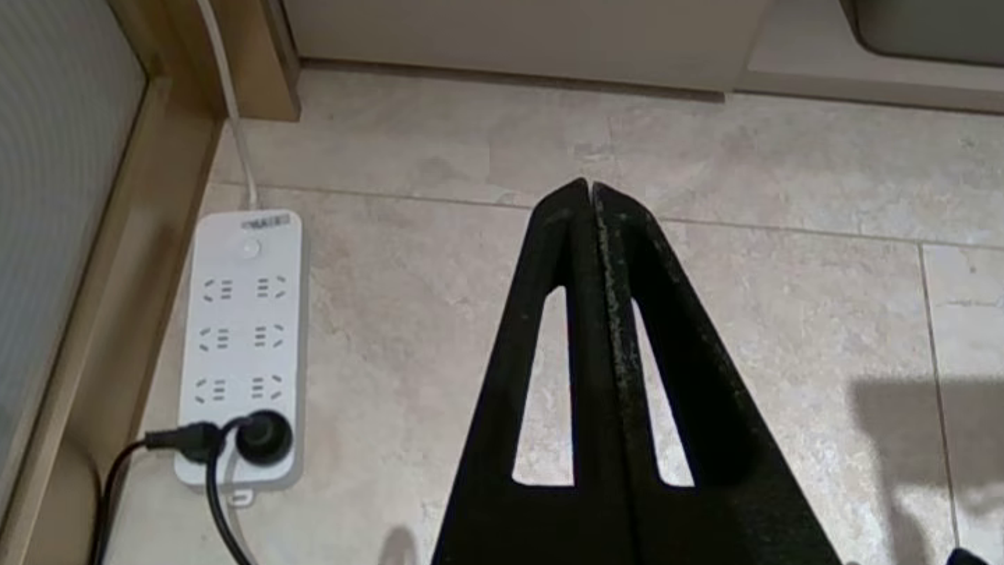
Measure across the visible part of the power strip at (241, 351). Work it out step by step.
Physical size: about 22.5 cm
Edge pixels: (240, 489), (244, 212)
Size in the image = sqrt((244 - 240)^2 + (489 - 212)^2) = 277 px
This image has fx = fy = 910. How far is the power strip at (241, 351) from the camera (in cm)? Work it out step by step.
Depth = focal length * physical size / size in the image = 910 * 22.5 / 277 = 73.9 cm
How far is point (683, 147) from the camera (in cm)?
82.6
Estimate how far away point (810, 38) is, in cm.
83.6
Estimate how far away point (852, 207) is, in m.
0.803
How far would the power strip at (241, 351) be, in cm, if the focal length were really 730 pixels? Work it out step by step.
Depth = focal length * physical size / size in the image = 730 * 22.5 / 277 = 59.3 cm
